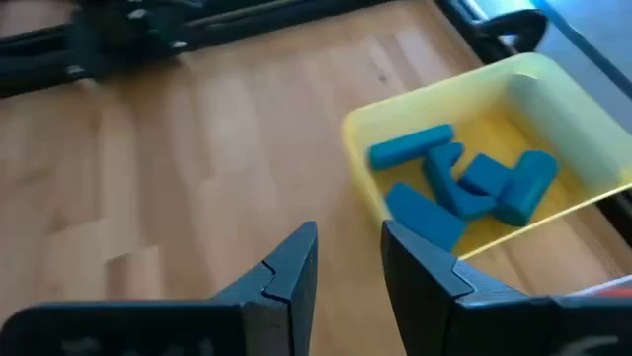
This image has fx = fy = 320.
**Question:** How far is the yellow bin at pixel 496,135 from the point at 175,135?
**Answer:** 31.6 centimetres

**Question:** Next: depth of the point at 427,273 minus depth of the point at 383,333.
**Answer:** -16.6 centimetres

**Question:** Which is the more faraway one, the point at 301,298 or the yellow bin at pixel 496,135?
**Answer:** the yellow bin at pixel 496,135

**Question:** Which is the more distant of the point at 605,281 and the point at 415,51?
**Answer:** the point at 415,51

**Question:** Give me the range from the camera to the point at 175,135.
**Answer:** 31.7 centimetres

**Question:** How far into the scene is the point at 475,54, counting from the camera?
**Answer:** 36.0 centimetres

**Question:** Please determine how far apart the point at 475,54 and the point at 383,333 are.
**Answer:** 31.1 centimetres

